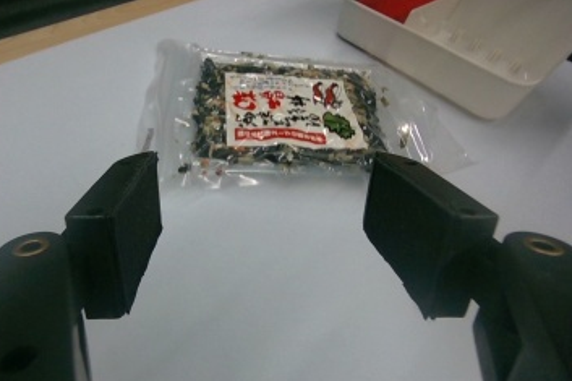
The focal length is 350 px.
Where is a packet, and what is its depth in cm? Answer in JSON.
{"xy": [251, 115], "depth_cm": 30.6}
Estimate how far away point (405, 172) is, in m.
0.090
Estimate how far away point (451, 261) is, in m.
0.076
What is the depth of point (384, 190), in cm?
9.6
